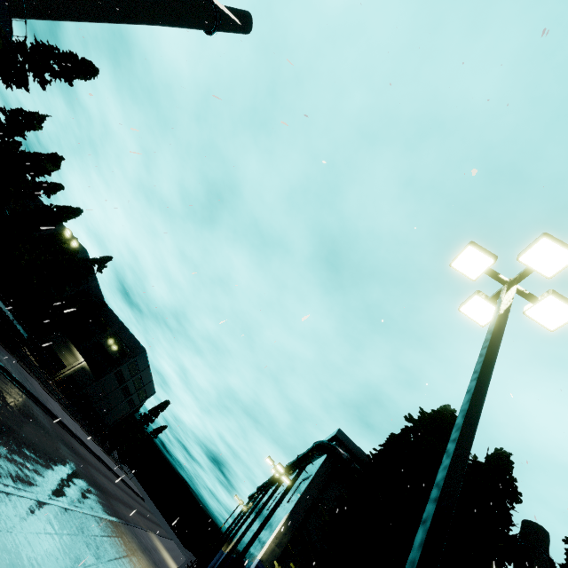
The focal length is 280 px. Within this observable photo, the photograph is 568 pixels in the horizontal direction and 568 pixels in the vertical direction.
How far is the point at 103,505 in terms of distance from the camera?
2136 cm

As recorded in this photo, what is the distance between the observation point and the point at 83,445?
3353 cm

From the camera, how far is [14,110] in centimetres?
4141

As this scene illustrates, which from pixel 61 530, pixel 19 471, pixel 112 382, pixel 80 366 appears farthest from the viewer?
pixel 112 382

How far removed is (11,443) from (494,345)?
1769 cm

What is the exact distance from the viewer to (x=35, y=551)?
733cm

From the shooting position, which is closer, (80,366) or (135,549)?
(135,549)

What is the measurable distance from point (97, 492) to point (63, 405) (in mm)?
20516

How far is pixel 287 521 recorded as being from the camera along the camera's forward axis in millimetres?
20719

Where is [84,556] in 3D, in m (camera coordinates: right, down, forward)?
(-7.19, 9.81, 10.24)

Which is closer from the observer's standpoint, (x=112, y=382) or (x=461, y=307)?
(x=461, y=307)

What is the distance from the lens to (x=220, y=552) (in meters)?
40.4

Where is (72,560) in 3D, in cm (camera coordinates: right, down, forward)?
(-672, 878, 902)

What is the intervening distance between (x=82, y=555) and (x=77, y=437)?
90.2 feet

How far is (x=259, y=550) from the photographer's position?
23.0 meters

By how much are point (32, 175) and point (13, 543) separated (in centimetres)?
5255

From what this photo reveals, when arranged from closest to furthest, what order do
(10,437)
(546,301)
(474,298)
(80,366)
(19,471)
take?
1. (546,301)
2. (474,298)
3. (19,471)
4. (10,437)
5. (80,366)

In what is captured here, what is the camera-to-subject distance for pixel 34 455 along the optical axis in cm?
1375

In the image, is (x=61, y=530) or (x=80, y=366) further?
(x=80, y=366)

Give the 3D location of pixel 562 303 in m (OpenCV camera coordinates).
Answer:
(5.64, 0.40, 5.76)

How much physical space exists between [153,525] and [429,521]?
68.7 m

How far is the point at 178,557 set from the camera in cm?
5103

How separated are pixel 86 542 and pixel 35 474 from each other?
364cm
